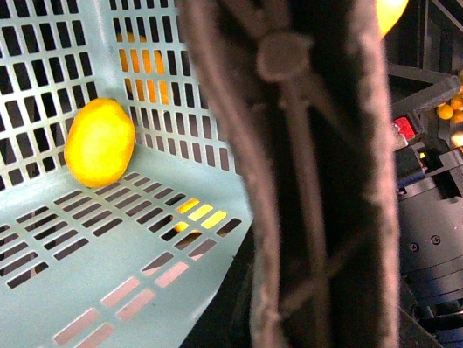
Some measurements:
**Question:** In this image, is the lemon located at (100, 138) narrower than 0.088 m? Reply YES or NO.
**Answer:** YES

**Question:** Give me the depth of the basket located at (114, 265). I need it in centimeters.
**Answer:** 23.5 cm

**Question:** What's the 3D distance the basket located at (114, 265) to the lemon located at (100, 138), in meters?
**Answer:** 0.111 m

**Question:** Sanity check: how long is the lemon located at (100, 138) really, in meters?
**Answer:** 0.079 m

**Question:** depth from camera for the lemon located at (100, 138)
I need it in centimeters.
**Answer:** 29.5 cm

